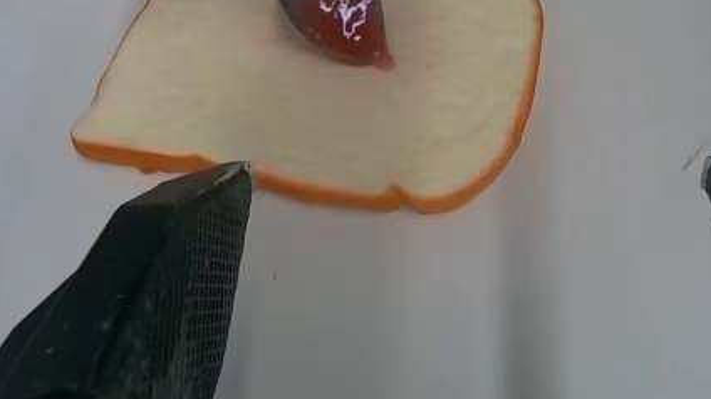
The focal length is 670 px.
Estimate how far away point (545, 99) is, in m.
0.223
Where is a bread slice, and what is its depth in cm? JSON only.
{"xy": [212, 81], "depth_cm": 22.1}
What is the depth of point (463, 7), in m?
0.224
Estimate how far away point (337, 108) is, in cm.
21.1
